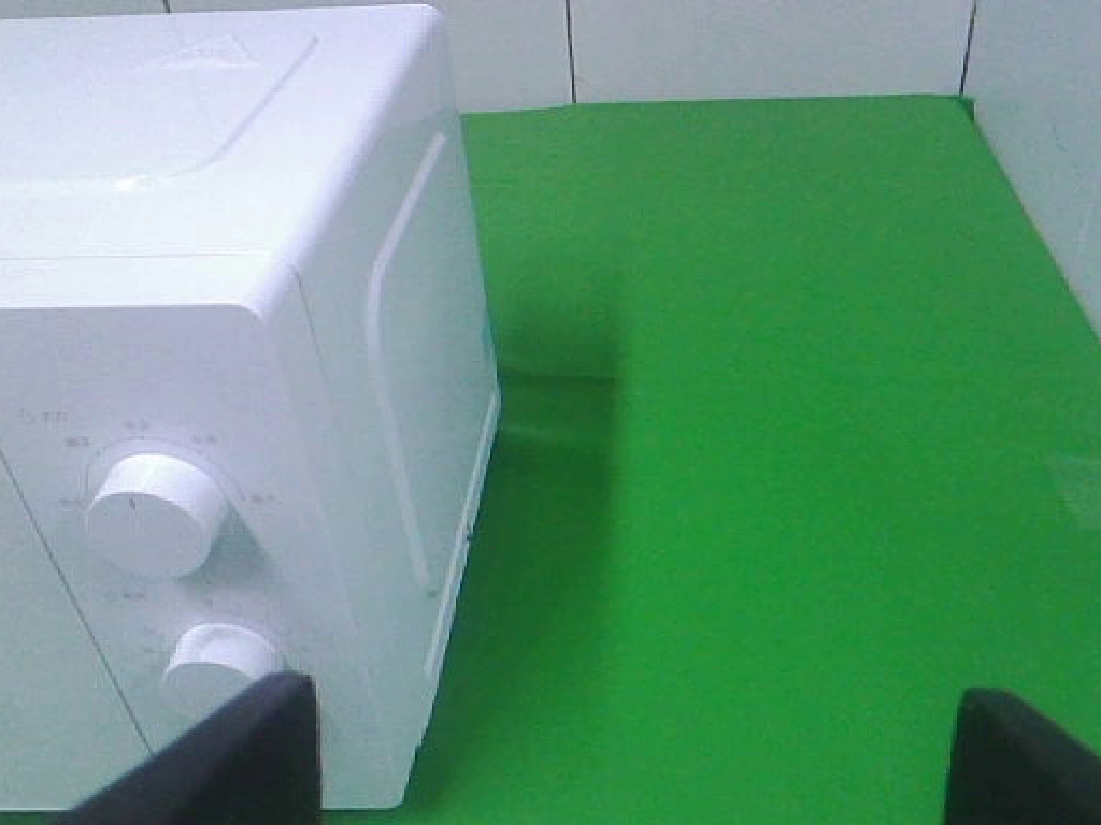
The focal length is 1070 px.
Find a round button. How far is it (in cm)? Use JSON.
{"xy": [153, 520], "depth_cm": 31.8}
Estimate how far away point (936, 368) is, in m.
0.67
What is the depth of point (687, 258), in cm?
78.7
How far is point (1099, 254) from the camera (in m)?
0.68
